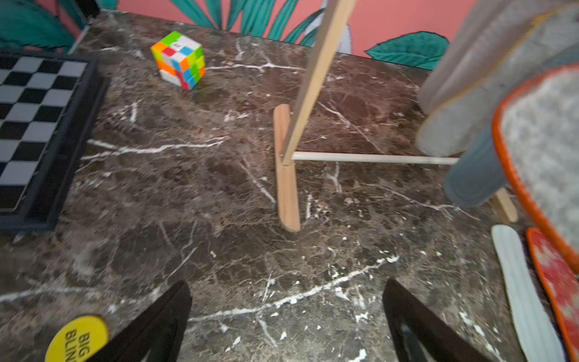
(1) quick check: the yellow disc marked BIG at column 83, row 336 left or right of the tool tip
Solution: left
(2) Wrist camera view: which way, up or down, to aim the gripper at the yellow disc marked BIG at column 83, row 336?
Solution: down
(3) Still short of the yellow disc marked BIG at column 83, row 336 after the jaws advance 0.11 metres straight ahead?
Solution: No.
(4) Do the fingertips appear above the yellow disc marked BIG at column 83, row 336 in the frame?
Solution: Yes.
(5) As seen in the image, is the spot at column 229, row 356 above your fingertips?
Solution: No.
